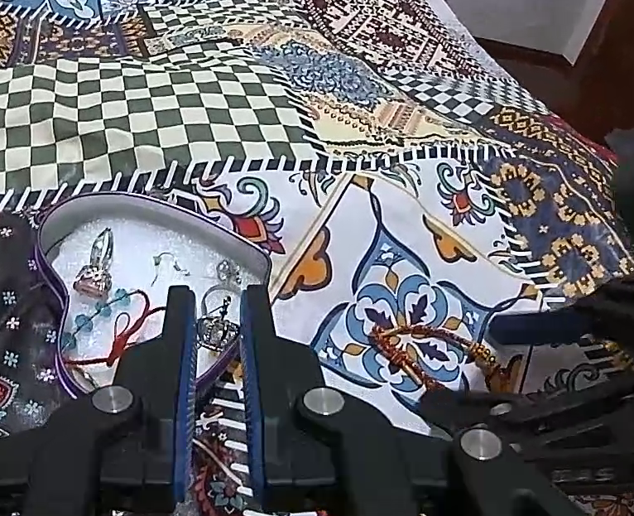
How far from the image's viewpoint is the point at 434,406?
0.728 ft

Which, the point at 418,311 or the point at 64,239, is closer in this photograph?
the point at 64,239

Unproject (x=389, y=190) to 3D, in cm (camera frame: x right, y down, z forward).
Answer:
(4.1, -3.7, 28.4)

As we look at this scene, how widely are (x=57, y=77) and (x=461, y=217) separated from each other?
0.265 m

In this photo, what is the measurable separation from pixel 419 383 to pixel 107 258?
0.158m

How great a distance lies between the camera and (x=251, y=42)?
0.406 m

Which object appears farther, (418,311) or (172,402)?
(418,311)

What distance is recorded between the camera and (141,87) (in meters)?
0.283

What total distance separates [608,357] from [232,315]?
20.8cm

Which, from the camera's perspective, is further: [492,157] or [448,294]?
[492,157]

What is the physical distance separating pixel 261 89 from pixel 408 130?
0.345 feet

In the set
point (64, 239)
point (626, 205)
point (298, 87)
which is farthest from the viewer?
point (298, 87)

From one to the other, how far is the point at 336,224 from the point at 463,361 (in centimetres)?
10.1

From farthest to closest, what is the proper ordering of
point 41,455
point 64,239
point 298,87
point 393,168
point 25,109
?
1. point 298,87
2. point 393,168
3. point 25,109
4. point 64,239
5. point 41,455

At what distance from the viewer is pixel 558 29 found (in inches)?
78.90

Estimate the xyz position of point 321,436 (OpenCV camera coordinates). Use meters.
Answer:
(0.002, 0.029, 0.080)

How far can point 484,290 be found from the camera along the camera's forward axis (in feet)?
0.953

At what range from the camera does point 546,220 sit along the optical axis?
31.7 cm

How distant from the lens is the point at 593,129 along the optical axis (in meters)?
1.911

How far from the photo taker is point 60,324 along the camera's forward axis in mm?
171

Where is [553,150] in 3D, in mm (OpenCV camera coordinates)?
(182, -73, 351)

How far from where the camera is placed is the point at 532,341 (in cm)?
25.2

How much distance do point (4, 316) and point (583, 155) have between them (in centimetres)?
40.2
